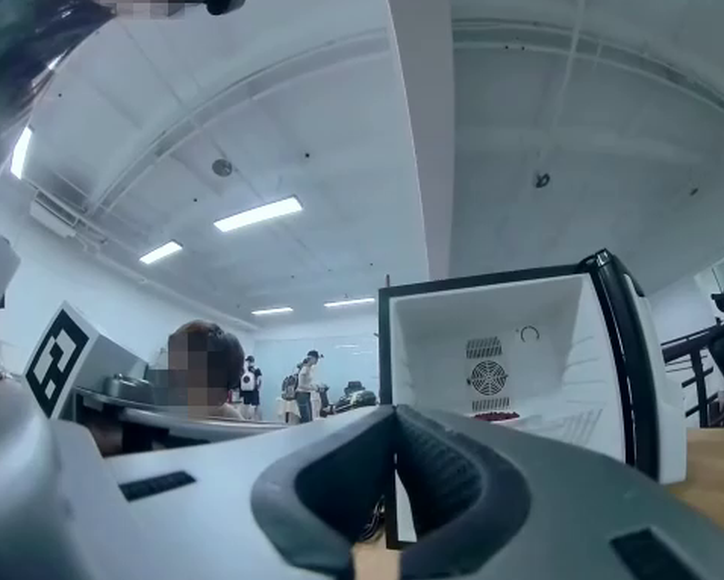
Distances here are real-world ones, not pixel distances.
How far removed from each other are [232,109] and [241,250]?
8.584 ft

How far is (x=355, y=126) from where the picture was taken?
2175mm

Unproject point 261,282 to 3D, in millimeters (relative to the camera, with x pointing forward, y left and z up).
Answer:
(5079, 2283, 177)

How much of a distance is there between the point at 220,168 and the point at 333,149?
1.246 m

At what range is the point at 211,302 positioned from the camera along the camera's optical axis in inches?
221.46

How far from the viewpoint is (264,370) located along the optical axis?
5.575 m

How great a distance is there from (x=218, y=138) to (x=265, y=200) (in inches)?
42.37

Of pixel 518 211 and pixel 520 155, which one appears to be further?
pixel 518 211

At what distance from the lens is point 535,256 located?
11.886ft

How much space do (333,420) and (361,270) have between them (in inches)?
182.80

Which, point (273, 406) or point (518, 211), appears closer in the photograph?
point (518, 211)

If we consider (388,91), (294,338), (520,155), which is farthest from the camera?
(294,338)

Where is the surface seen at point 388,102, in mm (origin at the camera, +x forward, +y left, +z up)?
(1902, -203, 1864)

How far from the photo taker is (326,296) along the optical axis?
5.519 meters

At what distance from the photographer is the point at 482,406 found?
1.437 ft

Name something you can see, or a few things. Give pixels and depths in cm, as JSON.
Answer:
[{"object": "fridge", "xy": [520, 352], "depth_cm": 45.1}]

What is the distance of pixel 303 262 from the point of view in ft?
14.687

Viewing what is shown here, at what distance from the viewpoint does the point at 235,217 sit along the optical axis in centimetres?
243.9
